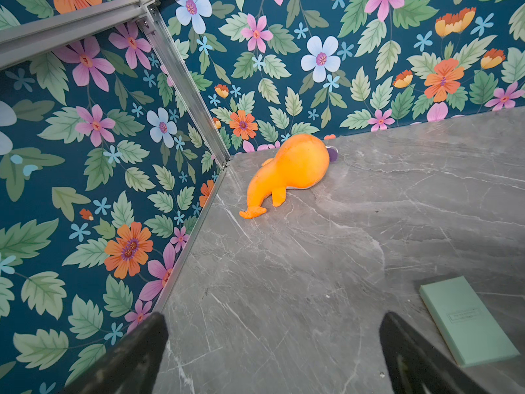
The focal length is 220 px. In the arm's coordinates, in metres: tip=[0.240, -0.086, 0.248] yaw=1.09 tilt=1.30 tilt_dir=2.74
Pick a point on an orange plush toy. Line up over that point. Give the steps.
Orange plush toy: pixel (289, 171)
Where the gripper would land: below the picture
Error right in the picture: about -0.023 m
Error up in the picture: about 0.338 m
Picture right, in the arm's axes = (cos(yaw), sin(yaw)) = (cos(1.09), sin(1.09)) = (0.462, 0.887)
Picture up, in the arm's axes = (-sin(yaw), cos(yaw)) = (-0.887, 0.462)
Move = error right * picture right + error up * picture up = -0.023 * (0.462, 0.887) + 0.338 * (-0.887, 0.462) = (-0.310, 0.136) m
New position = tip + move = (0.240, -0.086) + (-0.310, 0.136) = (-0.070, 0.050) m
Length of the move = sqrt((-0.310)^2 + 0.136^2) = 0.339 m
Lined up already (within 0.02 m)? 0.339 >= 0.02, so no
